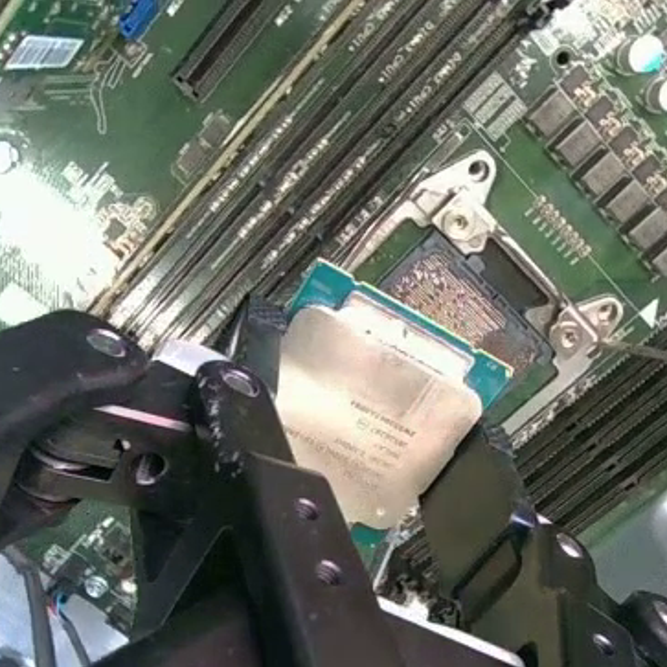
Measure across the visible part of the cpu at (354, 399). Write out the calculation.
True span ≈ 4.1 cm
Opposite edges: (281, 357), (451, 456)
Span in pixels = √((451 - 281)² + (456 - 357)²) = 197 px
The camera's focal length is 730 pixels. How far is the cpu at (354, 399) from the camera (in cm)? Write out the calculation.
Depth = focal length × true span / span in pixels = 730 × 4.1 / 197 = 15.2 cm
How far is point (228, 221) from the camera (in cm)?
19.6
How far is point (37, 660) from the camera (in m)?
0.220
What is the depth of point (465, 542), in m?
0.137
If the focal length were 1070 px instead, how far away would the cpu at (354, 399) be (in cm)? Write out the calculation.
Depth = focal length × true span / span in pixels = 1070 × 4.1 / 197 = 22.3 cm
